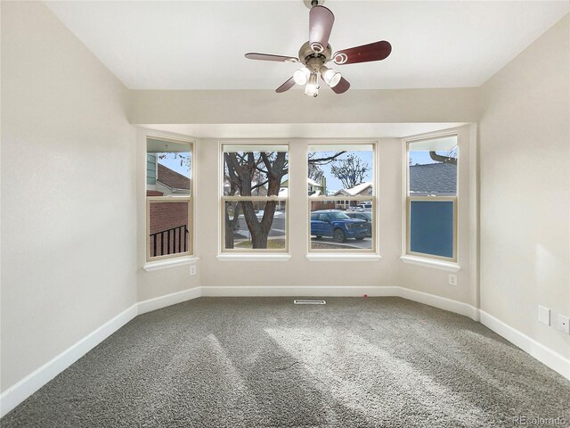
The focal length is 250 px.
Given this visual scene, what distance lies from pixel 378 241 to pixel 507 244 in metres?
1.40

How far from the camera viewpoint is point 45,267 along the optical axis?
5.93ft

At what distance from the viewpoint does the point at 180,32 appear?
6.61ft

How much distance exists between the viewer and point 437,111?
9.32 feet

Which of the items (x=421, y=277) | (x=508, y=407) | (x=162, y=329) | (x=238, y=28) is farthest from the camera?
(x=421, y=277)

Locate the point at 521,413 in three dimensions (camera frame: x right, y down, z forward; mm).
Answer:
(1455, 1225, 1529)

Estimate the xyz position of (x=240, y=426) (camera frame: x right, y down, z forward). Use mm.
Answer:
(-260, 1226, 1435)

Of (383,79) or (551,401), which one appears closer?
(551,401)

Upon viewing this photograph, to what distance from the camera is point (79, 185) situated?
2123 mm

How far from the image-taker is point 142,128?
9.76 feet

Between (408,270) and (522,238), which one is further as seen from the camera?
(408,270)

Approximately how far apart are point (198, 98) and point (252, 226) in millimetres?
1792

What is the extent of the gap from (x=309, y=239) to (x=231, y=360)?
1942 millimetres

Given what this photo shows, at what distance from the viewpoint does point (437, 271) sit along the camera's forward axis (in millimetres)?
3131

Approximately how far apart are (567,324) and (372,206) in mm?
2143

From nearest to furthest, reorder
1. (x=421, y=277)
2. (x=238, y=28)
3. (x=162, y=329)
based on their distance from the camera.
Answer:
(x=238, y=28), (x=162, y=329), (x=421, y=277)

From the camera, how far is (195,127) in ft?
9.95

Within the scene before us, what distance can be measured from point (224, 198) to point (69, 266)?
6.19ft

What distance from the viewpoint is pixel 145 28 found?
1.97 meters

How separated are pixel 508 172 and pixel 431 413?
7.29ft

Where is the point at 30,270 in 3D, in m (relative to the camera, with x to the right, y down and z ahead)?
(-1.73, 0.39, 1.70)

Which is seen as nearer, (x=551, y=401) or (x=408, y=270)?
(x=551, y=401)

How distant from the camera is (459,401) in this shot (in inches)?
63.5
